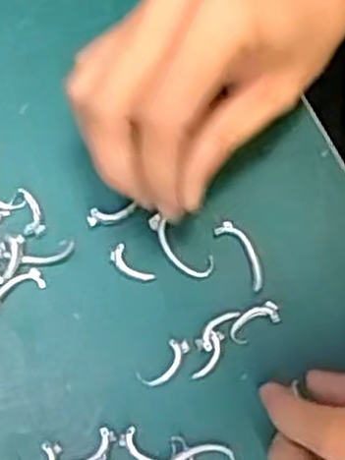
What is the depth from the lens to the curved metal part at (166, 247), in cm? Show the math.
Opposite edges: (148, 221), (212, 272)
True size across the view ≈ 3.2 cm
Size in the image = √((212 − 148)² + (272 − 221)²) = 82 px
Focal length ≈ 770 px
Depth = focal length × true size / size in the image = 770 × 3.2 / 82 = 30.0 cm
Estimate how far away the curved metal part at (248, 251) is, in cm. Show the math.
Opposite edges: (221, 222), (263, 281)
True size across the view ≈ 2.8 cm
Size in the image = √((263 − 221)² + (281 − 222)²) = 72 px
Depth = focal length × true size / size in the image = 770 × 2.8 / 72 = 29.9 cm
